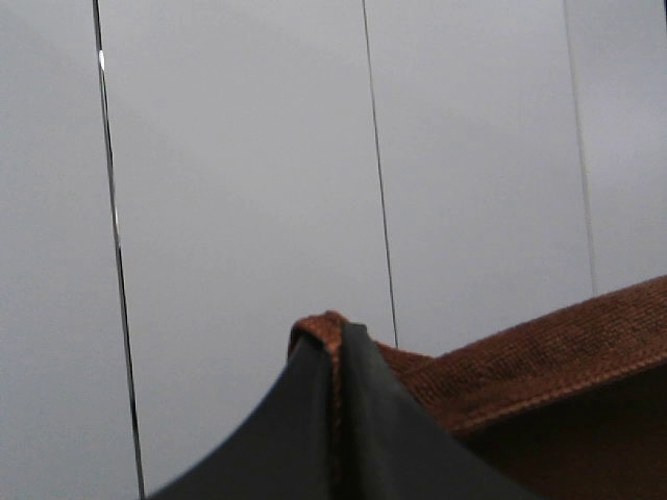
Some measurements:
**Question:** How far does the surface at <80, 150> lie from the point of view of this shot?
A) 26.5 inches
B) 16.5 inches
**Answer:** A) 26.5 inches

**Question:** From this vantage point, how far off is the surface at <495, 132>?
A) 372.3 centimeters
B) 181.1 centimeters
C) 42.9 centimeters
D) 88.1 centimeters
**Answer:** D) 88.1 centimeters

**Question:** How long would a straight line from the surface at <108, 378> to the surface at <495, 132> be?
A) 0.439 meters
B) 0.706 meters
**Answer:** B) 0.706 meters

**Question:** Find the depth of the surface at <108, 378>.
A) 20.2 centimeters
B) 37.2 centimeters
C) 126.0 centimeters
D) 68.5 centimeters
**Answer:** D) 68.5 centimeters

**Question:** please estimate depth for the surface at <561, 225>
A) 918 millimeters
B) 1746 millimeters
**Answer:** A) 918 millimeters

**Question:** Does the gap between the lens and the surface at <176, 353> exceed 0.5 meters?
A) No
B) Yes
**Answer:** B) Yes

